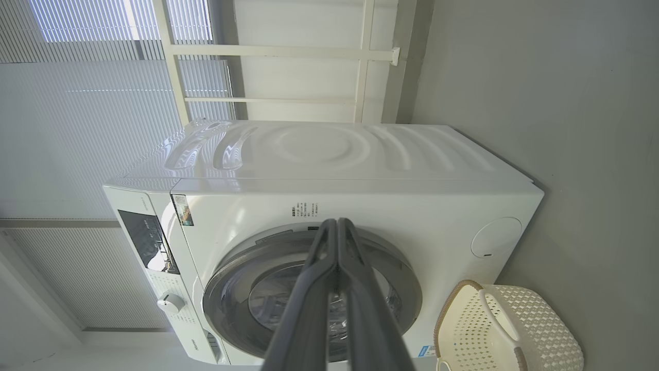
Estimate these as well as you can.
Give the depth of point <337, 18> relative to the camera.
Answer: 37.8 inches
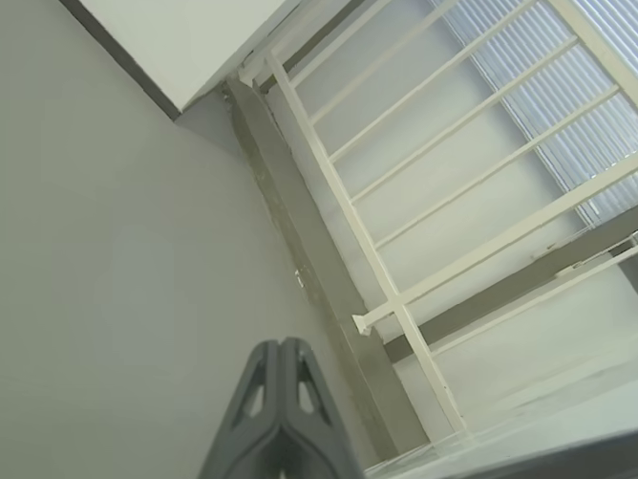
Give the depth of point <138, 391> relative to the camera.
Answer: 29.3 inches
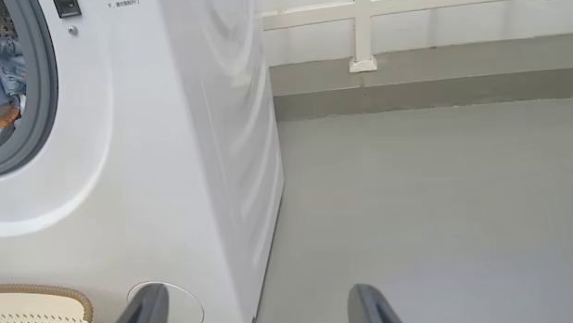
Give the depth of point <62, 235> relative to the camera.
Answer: 20.0 inches
